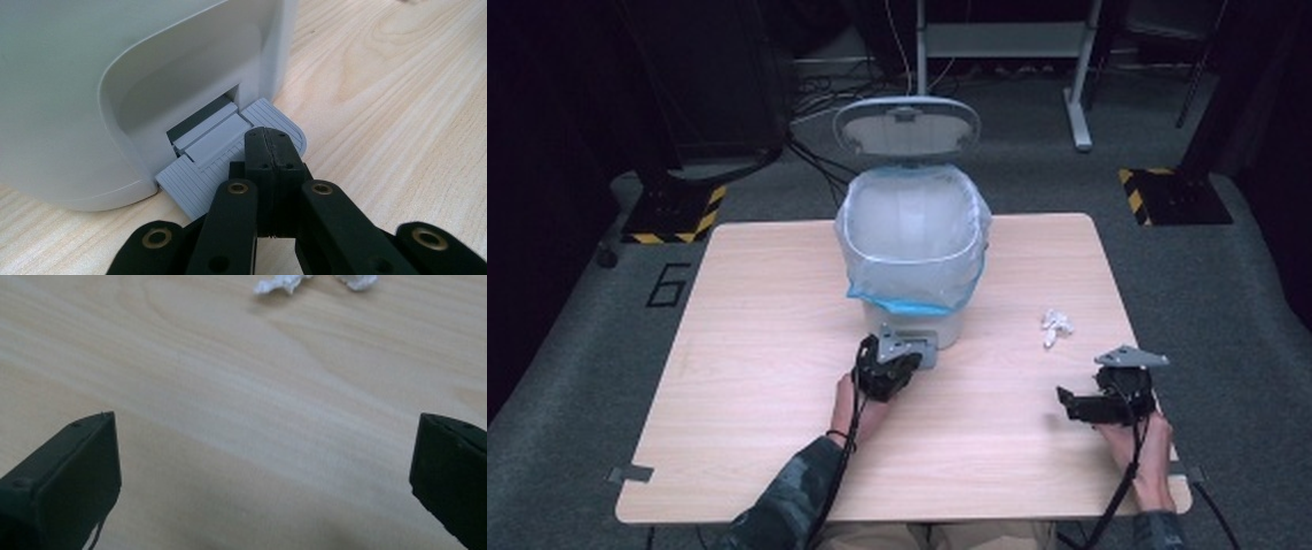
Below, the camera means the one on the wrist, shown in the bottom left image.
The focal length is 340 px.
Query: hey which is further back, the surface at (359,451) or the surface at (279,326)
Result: surface at (279,326)
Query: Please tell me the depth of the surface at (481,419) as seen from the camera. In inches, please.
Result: 5.7
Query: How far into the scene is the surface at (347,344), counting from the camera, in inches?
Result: 6.4
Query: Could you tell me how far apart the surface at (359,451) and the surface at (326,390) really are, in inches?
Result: 1.2
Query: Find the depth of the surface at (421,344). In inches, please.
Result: 6.4
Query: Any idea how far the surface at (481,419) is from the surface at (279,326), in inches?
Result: 3.8
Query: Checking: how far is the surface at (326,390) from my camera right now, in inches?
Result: 5.9
